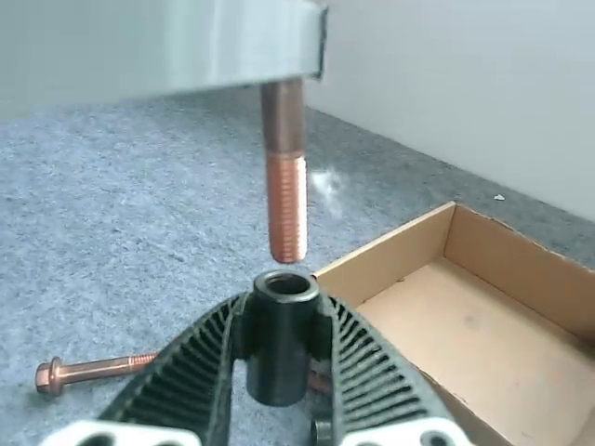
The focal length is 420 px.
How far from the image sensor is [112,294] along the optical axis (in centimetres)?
29.2

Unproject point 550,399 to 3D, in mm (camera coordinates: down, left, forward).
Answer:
(104, -143, 248)

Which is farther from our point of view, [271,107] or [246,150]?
[246,150]

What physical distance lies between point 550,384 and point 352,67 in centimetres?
43.1

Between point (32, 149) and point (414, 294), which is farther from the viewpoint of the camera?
point (32, 149)

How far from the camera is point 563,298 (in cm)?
29.4

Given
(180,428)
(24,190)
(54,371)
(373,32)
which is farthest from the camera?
(373,32)

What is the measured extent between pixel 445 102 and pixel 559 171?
0.14m

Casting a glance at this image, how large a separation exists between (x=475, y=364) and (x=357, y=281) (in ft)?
0.29

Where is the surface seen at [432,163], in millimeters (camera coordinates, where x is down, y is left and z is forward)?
(-71, -149, 501)

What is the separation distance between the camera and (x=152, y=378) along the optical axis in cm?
8.6

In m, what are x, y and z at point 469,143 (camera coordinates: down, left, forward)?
(-0.092, -0.184, 0.481)

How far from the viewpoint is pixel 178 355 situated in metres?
0.09

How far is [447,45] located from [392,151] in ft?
0.43

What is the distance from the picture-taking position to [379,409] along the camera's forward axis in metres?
0.08

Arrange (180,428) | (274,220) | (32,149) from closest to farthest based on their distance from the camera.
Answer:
(180,428) → (274,220) → (32,149)

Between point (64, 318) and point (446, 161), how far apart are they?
0.42 m

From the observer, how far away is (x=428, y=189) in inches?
17.72

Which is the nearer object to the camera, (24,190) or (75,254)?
(75,254)

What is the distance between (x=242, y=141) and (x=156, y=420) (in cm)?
45.9

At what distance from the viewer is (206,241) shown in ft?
1.14

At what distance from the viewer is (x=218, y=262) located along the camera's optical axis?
0.33 meters

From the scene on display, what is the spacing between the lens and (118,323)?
271 mm
